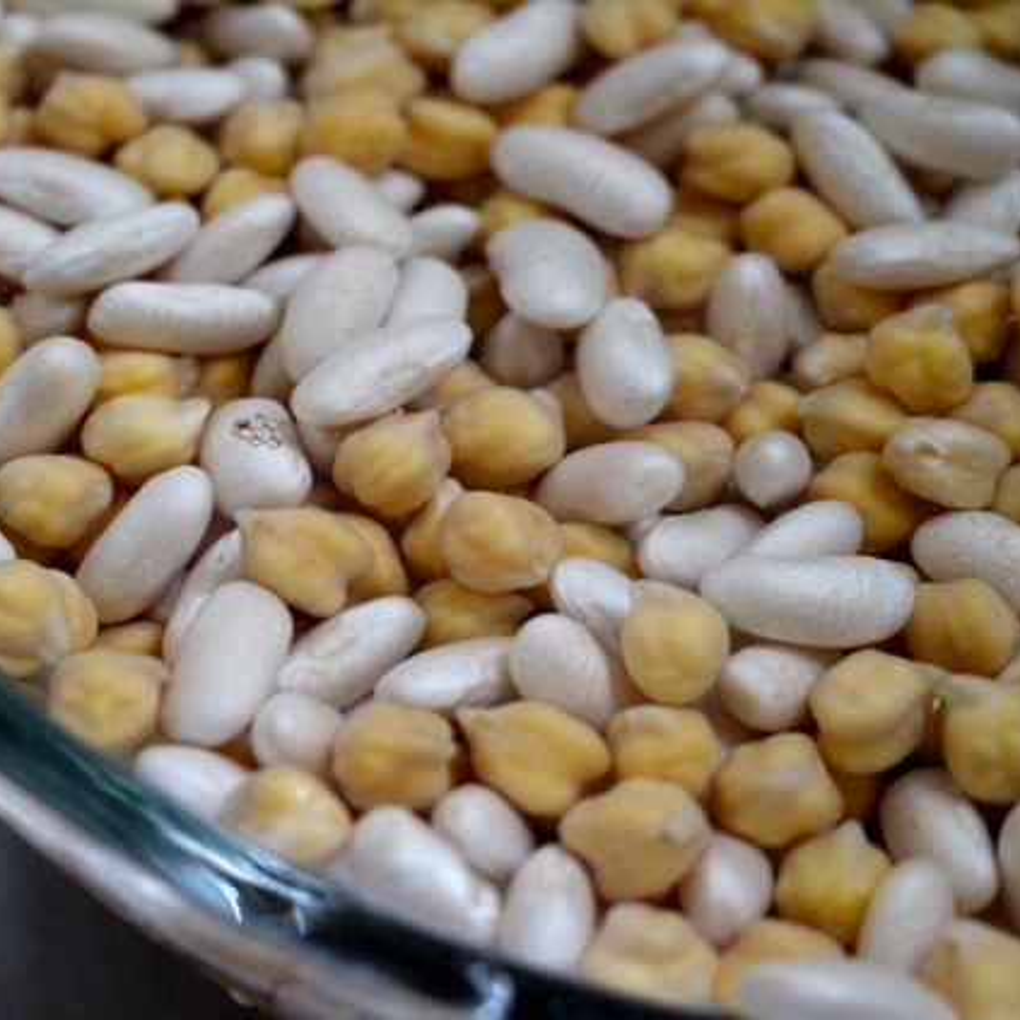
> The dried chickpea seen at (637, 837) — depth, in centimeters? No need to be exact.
19 centimeters
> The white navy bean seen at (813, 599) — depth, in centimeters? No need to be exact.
21 centimeters
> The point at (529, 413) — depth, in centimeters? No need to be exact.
22 centimeters
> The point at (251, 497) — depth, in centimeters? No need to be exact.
22 centimeters
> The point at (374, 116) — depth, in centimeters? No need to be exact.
25 centimeters
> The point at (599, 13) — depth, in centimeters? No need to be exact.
26 centimeters
